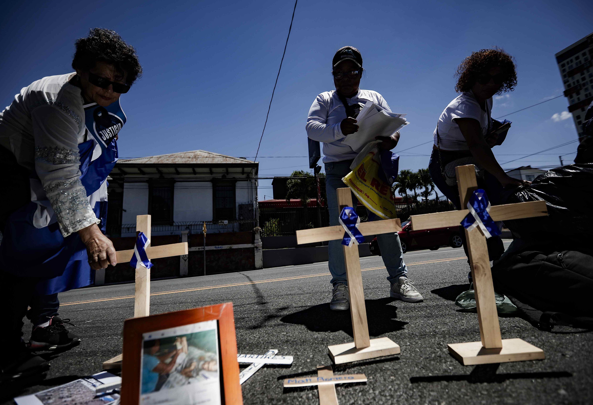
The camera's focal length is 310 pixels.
The camera is separated from the spot at (55,133) by 1.21 m.
The camera sees the leaflet in hand located at (374,125) at a depth of 1.58 m.
The range from the camera to the spot at (331,108) is 1.89 m.
The black sneaker located at (53,335) sits 1.46 m from the camera.
The spot at (90,234) sits 1.15 m from the camera.
The estimated depth of the spot at (5,163) from the camera is 1.23 m.
